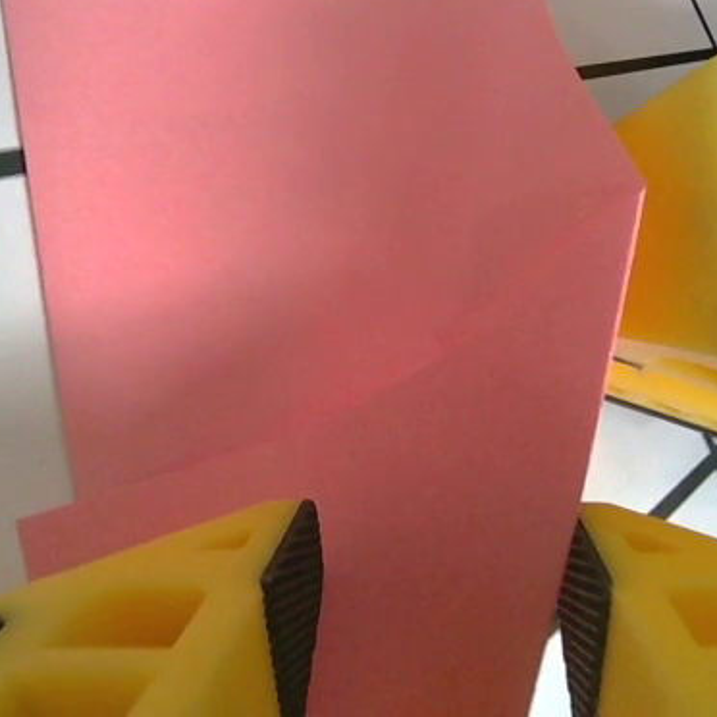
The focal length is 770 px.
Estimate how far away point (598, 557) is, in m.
0.077
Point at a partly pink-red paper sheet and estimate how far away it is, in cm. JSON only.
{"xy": [336, 191], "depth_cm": 13.7}
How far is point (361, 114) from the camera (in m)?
0.146
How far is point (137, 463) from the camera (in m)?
0.101
